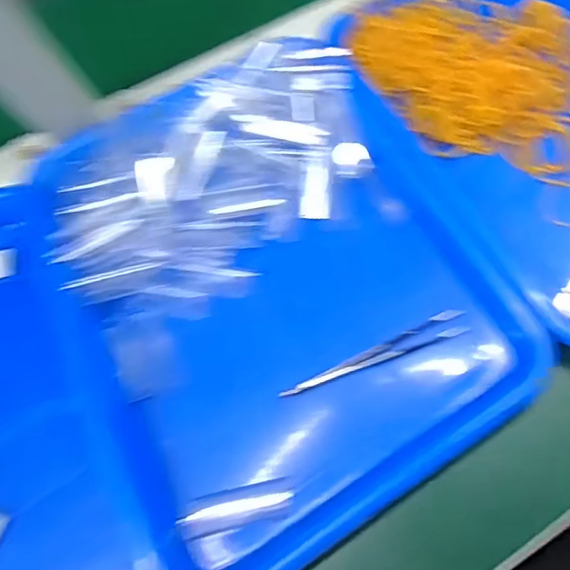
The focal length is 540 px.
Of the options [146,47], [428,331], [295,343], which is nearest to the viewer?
[428,331]

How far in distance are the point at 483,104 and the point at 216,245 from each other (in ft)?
0.713

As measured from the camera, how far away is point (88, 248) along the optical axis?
394 mm

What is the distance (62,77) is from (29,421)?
0.248m

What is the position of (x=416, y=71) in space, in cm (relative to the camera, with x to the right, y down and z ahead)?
(10.3, -16.8, 39.2)

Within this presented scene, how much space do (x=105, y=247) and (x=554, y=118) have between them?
0.331m

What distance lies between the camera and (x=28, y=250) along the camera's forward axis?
1.375ft

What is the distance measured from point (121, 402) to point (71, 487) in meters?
0.050

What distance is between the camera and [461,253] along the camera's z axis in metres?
0.341

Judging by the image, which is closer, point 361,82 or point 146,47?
point 361,82

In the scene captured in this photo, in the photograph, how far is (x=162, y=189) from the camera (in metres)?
0.392

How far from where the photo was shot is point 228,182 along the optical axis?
0.391m

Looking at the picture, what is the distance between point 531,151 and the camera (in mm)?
360

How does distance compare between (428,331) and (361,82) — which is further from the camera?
(361,82)

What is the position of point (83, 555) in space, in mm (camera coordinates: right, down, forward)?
(-103, 142, 351)

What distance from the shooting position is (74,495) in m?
0.360

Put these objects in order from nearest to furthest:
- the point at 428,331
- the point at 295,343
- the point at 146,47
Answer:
the point at 428,331 → the point at 295,343 → the point at 146,47

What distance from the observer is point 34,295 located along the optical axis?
0.390m

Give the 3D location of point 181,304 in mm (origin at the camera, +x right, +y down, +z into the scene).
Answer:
(-64, 8, 384)

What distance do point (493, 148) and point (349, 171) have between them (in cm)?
10.8

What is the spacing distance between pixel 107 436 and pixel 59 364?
5.3cm

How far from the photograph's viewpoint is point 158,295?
1.254 ft

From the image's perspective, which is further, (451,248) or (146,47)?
(146,47)
